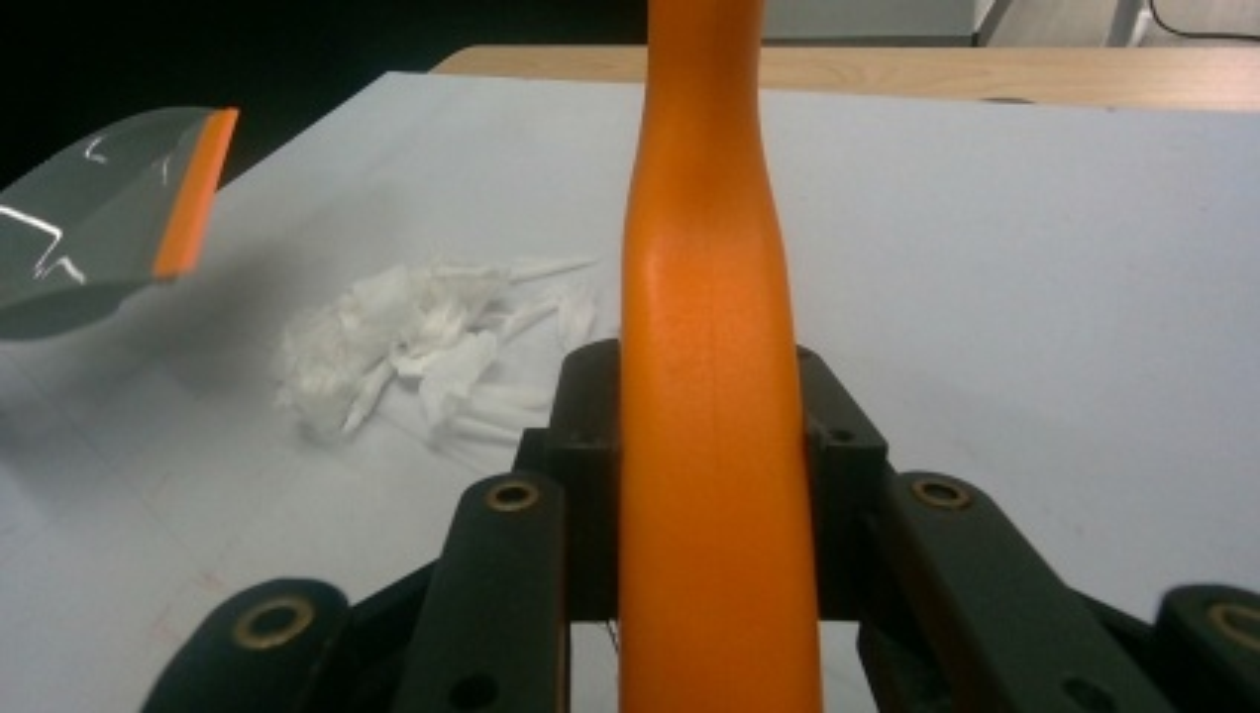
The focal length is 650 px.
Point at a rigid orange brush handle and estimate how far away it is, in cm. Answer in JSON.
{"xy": [720, 607], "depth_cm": 7.0}
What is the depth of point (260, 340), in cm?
36.8
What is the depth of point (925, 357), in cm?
24.1
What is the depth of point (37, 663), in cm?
25.6
